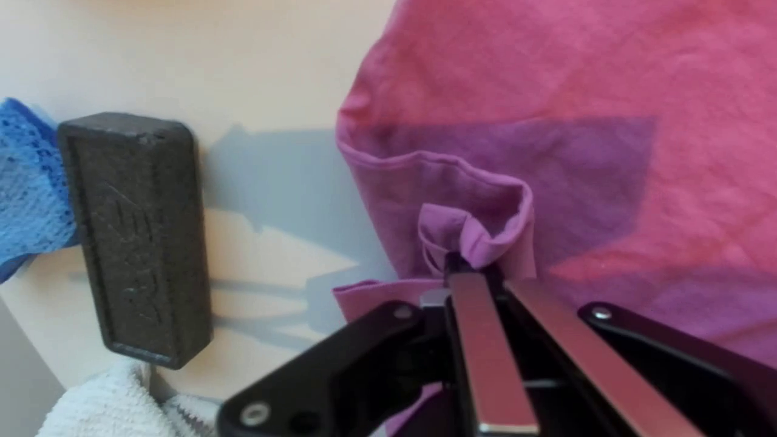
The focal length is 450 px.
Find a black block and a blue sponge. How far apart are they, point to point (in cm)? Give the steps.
Black block: at (128, 152), depth ~ 18.8 cm
Blue sponge: at (36, 213), depth ~ 22.7 cm
Difference in the image plane ~ 7.4 cm
Depth difference = 22.7 - 18.8 = 3.9 cm
Total distance = sqrt(difference in the image plane**2 + depth difference**2) = sqrt(7.4**2 + 3.9**2) = 8.4 cm
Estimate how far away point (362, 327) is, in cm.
11.1
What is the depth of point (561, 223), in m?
0.175
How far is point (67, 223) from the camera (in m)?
0.221
